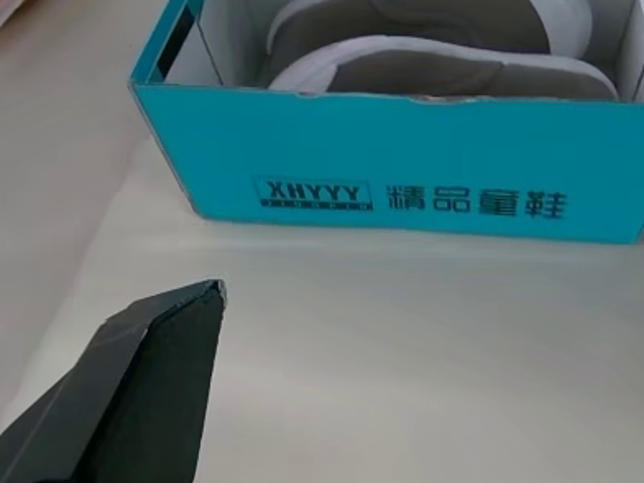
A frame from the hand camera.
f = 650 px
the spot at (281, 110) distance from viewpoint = 9.4 in.
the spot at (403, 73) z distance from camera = 10.3 in.
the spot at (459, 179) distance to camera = 9.8 in.
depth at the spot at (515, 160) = 9.2 in.
